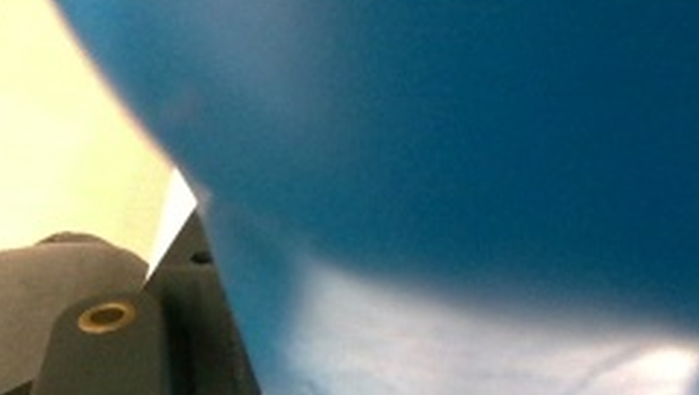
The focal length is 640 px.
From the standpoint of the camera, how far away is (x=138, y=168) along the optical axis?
1144mm

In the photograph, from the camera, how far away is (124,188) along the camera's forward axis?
1119 millimetres

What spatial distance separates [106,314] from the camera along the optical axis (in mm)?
77

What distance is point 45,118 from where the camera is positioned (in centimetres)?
120.3

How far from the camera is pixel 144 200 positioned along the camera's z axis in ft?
3.629

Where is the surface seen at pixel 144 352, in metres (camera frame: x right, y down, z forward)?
(-0.022, 0.017, 0.070)

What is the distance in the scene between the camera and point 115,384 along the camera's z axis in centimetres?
6.7

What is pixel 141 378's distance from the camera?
0.221 ft

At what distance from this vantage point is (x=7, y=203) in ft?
3.578

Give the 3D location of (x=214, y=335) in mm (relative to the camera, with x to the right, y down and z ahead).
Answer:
(-17, 17, 81)

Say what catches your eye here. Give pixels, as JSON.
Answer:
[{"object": "bottle", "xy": [513, 48]}]
